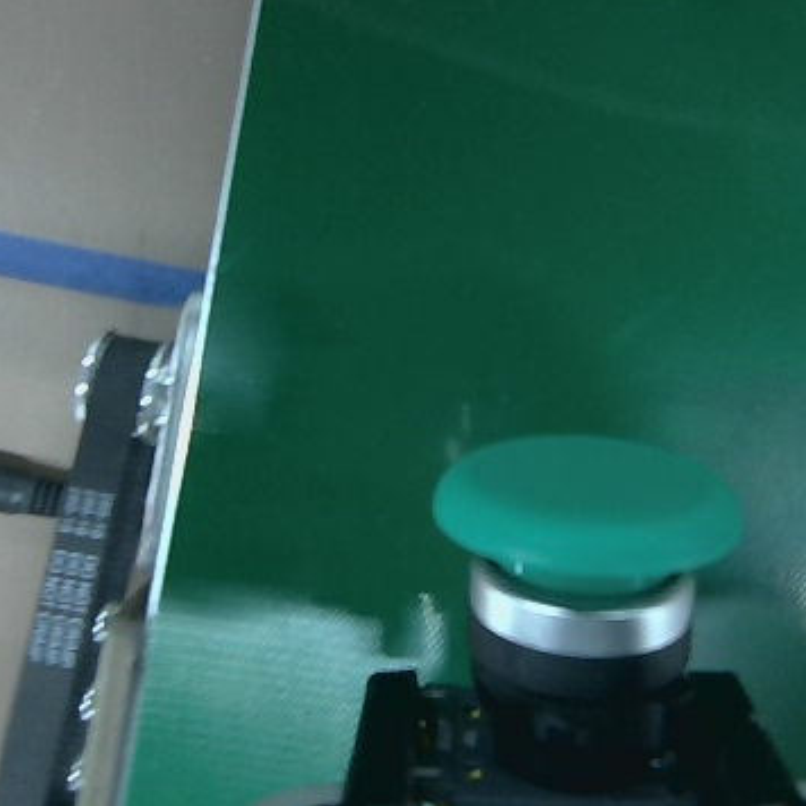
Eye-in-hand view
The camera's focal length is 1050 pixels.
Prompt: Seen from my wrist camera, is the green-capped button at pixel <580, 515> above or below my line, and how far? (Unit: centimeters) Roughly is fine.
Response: up: 4 centimeters

